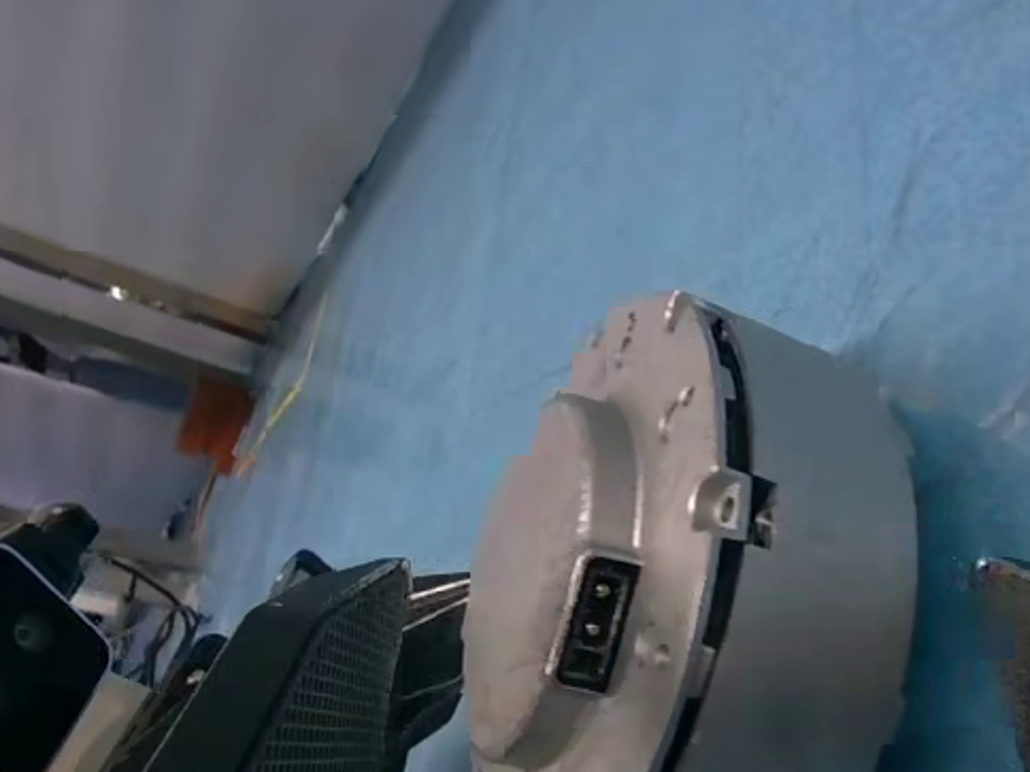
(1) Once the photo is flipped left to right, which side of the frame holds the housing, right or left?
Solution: left
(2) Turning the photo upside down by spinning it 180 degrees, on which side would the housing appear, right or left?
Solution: left
